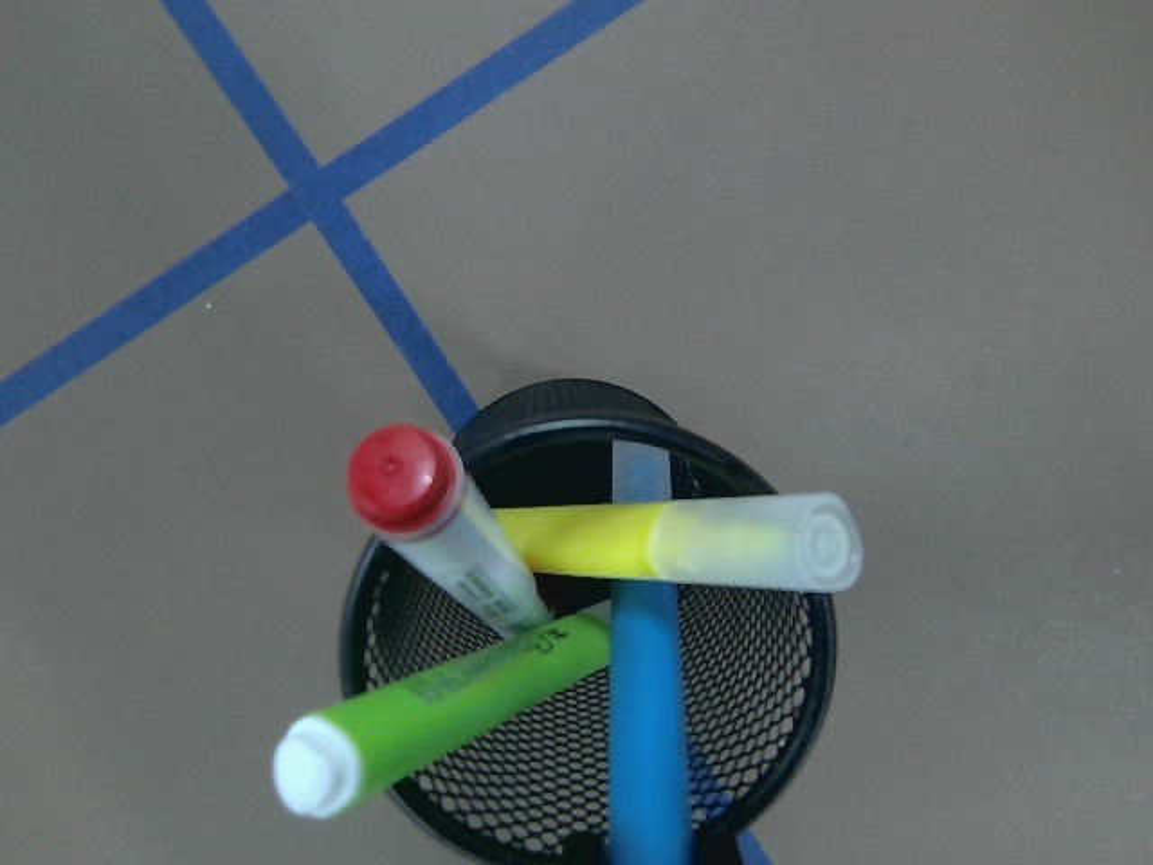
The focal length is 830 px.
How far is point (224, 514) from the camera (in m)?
0.24
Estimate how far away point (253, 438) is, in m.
0.23
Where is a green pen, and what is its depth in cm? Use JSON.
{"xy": [346, 752], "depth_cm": 10.8}
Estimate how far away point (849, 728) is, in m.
0.26
